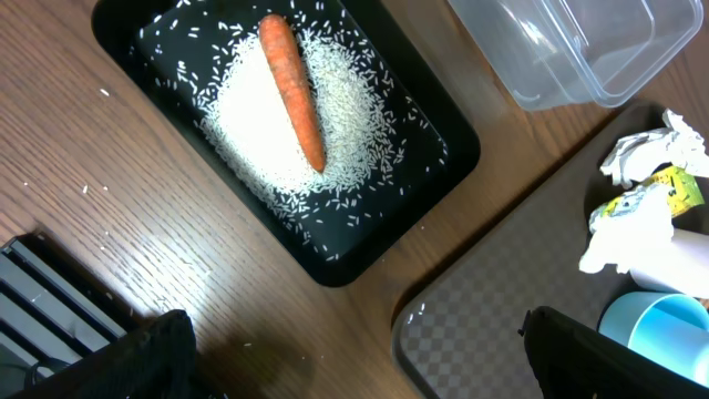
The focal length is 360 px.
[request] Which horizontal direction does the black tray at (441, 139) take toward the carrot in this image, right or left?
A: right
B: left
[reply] B: left
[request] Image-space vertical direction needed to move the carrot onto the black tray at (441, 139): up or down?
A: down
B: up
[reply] A: down
